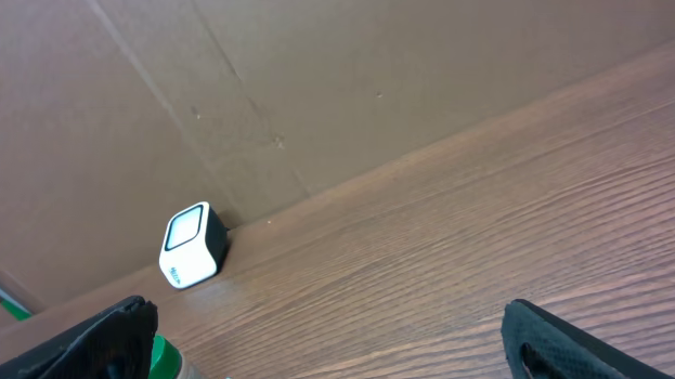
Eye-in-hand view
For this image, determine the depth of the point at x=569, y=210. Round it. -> 13 inches
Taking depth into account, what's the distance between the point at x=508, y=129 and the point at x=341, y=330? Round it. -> 15 inches
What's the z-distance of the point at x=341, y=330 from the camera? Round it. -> 14 inches
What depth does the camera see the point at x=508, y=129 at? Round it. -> 21 inches
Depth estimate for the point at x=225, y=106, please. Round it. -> 24 inches
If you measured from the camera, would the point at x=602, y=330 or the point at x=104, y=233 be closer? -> the point at x=602, y=330
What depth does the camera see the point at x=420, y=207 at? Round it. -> 18 inches
